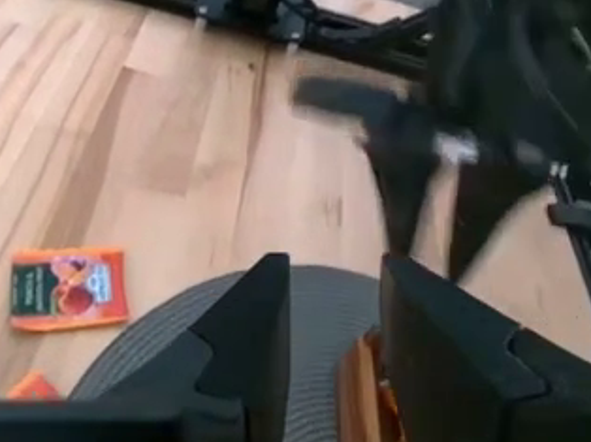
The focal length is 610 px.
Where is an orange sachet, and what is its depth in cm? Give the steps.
Position in the image: (70, 279)
Endpoints: (11, 292), (125, 287)
Size in the image = √((125 - 11)² + (292 - 287)²) = 114 px
Real size ≈ 7.5 cm
Distance = focal length · real size / size in the image = 610 · 7.5 / 114 = 40.1 cm
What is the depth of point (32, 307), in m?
0.40
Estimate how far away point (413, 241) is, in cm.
31.5
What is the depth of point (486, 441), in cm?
6.3
